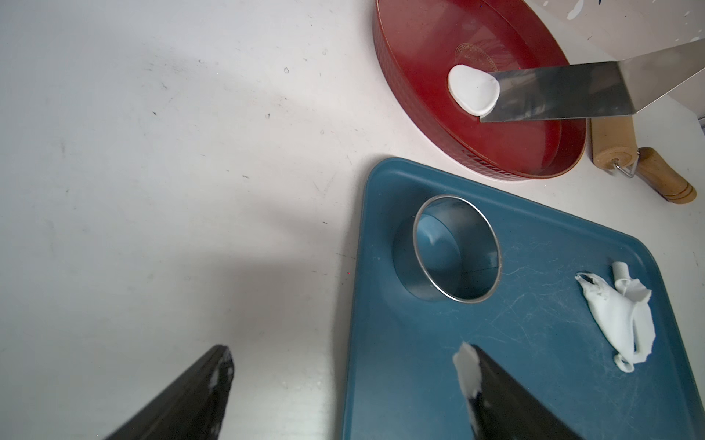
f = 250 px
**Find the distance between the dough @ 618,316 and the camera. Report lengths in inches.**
Estimated at 9.1 inches.

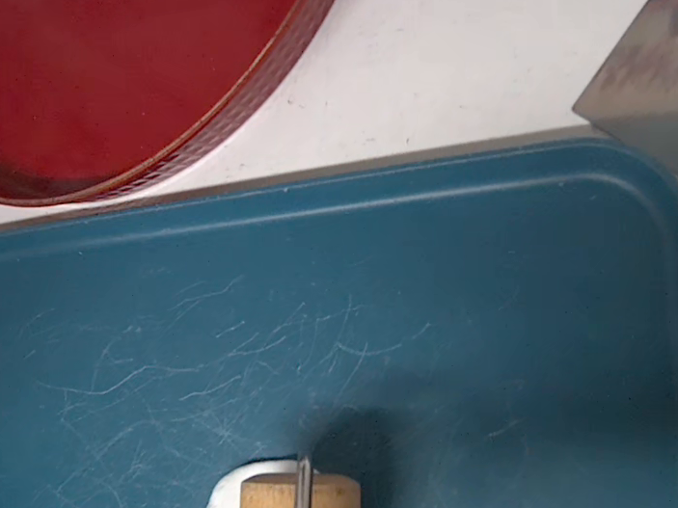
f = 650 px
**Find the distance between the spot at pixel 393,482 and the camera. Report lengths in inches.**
Estimated at 8.7 inches.

